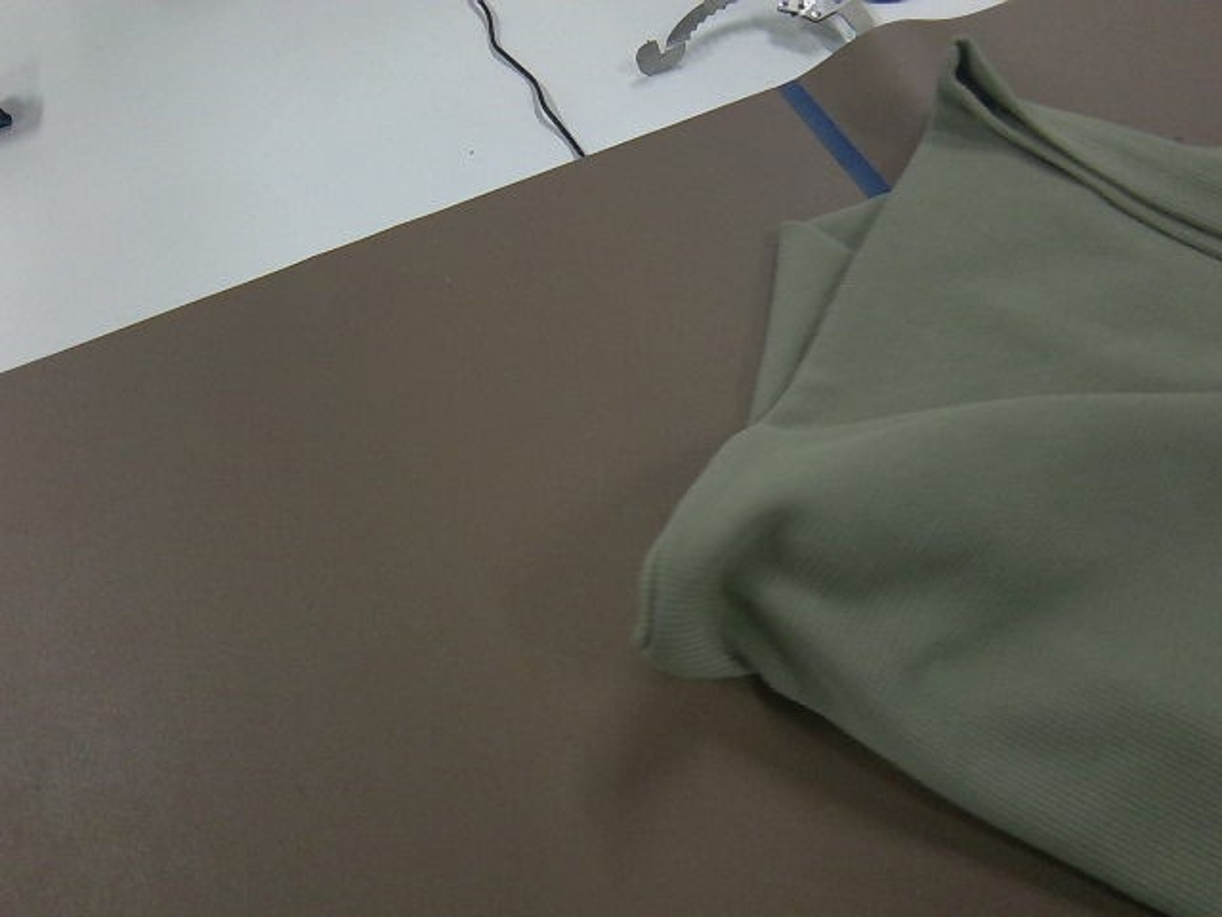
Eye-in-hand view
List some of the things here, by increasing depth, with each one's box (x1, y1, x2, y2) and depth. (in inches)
1. green fabric garment: [638, 42, 1222, 915]; 13.5 in
2. blue tape strip: [779, 82, 890, 197]; 15.8 in

